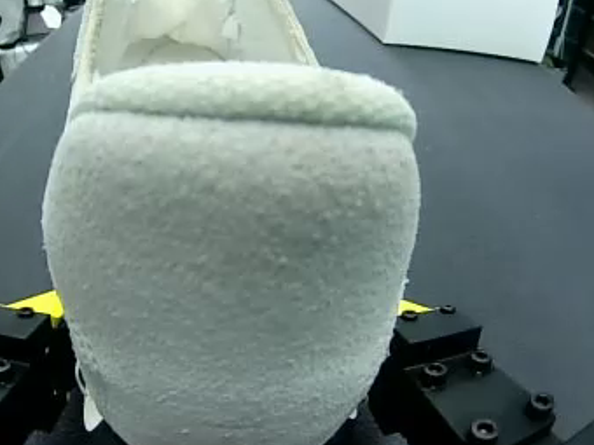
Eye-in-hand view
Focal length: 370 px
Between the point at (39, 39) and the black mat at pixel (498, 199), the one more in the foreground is the black mat at pixel (498, 199).
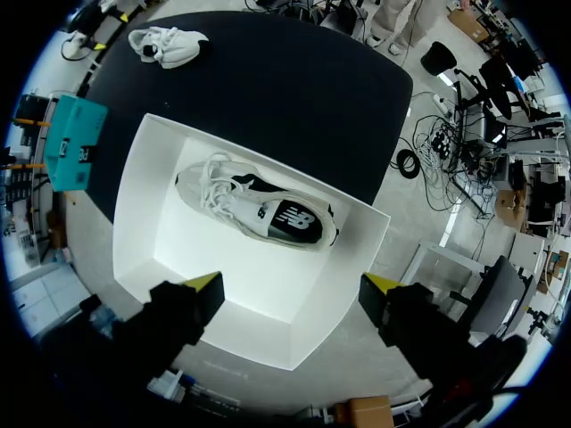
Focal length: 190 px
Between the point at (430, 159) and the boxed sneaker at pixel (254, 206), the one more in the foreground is the boxed sneaker at pixel (254, 206).
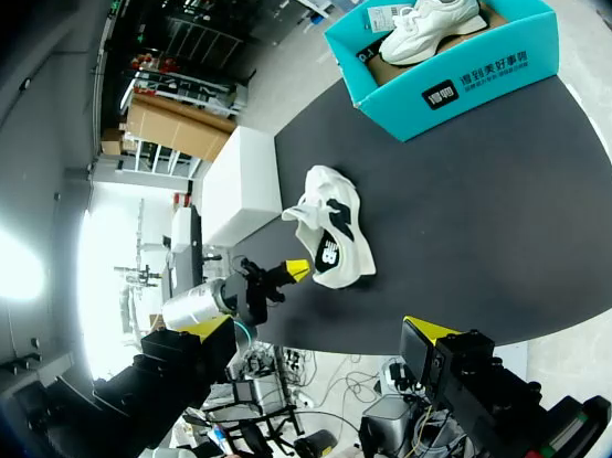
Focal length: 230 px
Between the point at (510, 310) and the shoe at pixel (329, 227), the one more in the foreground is the point at (510, 310).
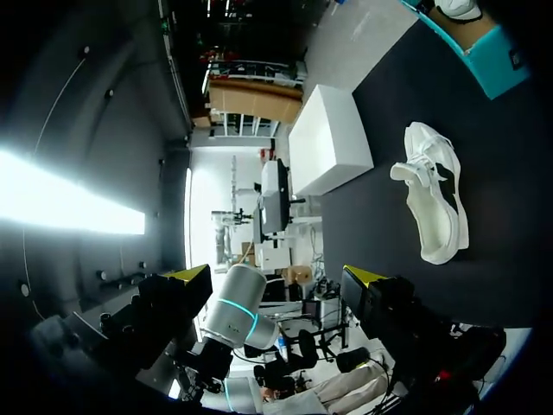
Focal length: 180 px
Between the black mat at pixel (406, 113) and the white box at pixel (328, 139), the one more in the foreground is the black mat.
